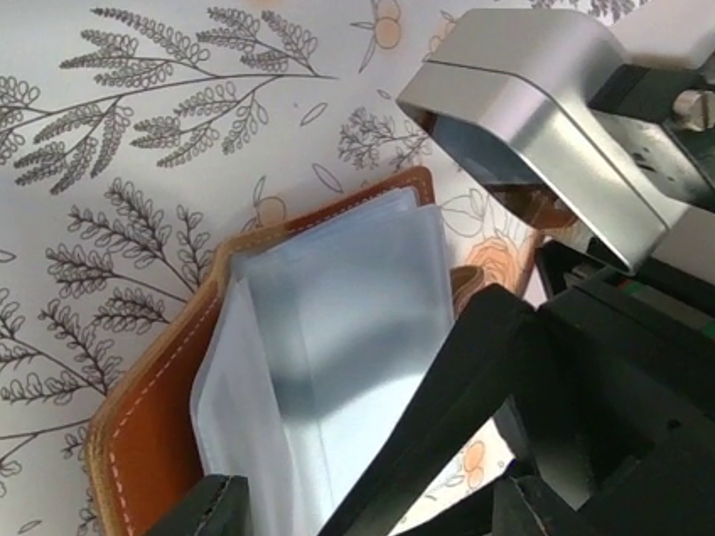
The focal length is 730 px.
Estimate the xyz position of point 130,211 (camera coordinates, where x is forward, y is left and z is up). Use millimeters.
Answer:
(166, 51, 13)

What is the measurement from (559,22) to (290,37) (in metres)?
0.098

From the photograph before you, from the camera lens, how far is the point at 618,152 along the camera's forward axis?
108 mm

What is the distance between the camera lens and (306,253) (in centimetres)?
18.7

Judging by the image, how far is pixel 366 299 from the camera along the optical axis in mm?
199

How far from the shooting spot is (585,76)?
0.339 ft

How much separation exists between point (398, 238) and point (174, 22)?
8.1cm

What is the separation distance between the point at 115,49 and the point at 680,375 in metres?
0.131

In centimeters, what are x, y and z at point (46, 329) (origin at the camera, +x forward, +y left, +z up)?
(15.7, 6.7, -1.3)

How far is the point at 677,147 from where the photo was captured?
0.328 ft

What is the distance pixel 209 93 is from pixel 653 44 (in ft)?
0.350

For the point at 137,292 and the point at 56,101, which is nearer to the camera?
the point at 56,101

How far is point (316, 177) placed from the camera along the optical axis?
20.3cm

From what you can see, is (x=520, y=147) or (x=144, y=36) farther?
(x=144, y=36)

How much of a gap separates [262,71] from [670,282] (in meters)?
0.109

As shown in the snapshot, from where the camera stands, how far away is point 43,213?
0.152 meters

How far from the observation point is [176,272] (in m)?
0.177

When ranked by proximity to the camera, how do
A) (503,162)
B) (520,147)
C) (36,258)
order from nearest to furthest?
(520,147), (503,162), (36,258)

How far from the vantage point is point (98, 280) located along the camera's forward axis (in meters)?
0.163

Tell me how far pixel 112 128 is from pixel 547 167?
3.87 inches

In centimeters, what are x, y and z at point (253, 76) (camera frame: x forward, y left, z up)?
(18.3, 2.6, 4.8)

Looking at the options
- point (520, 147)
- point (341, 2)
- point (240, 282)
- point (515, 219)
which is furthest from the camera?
point (515, 219)

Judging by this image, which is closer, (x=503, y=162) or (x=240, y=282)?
(x=503, y=162)
